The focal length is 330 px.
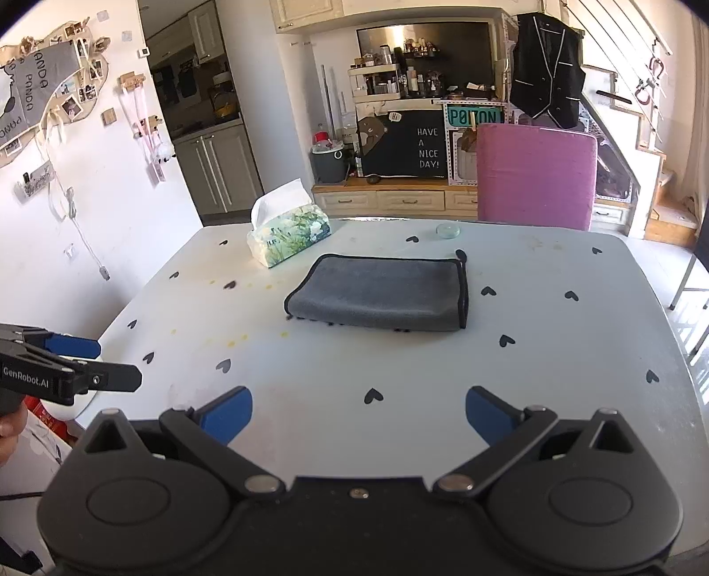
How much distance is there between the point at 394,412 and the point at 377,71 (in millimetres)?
2144

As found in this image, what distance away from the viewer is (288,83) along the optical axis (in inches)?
71.51

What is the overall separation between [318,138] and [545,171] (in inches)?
63.95

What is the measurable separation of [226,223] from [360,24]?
2057 mm

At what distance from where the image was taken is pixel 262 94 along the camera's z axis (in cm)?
188.6

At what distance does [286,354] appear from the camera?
19.74 inches

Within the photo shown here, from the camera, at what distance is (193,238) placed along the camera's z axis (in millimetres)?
901

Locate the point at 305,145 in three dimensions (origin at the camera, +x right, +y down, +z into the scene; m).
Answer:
(-0.413, -1.188, 2.185)

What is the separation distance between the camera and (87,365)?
0.147 m

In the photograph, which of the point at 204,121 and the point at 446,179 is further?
the point at 204,121

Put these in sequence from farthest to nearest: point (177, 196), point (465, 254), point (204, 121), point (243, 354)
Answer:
point (204, 121)
point (177, 196)
point (465, 254)
point (243, 354)

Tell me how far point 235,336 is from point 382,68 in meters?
2.008

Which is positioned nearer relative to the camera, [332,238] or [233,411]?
[233,411]

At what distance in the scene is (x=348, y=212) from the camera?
240.1 cm

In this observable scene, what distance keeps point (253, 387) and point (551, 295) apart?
51.2 cm

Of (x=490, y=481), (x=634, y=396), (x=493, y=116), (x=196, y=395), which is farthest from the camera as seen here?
(x=493, y=116)

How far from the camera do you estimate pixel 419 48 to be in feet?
5.126

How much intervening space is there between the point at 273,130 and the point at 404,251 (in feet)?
6.480

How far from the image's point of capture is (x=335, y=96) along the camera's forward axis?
88.01 inches

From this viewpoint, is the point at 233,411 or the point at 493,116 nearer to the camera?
the point at 233,411

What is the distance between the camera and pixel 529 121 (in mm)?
1567

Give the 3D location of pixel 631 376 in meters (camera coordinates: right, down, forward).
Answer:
(0.396, 0.101, 0.355)

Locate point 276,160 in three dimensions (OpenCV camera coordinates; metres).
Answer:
(-0.642, -1.106, 2.255)
